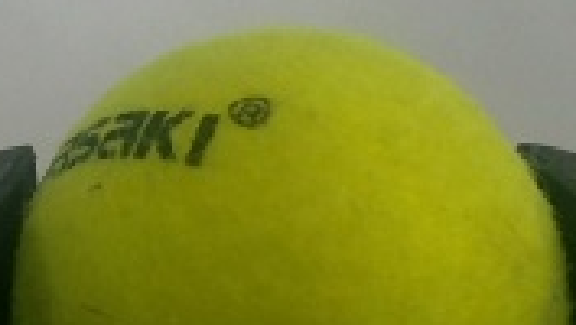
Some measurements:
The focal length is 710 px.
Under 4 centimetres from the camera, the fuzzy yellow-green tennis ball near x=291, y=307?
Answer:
No
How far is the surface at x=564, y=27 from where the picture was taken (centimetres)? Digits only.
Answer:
17.0
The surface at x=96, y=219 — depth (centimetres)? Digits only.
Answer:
7.3
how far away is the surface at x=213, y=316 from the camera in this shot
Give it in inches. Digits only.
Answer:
2.6
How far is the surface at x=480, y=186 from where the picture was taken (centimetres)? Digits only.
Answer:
7.4
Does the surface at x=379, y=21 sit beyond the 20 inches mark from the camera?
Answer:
No
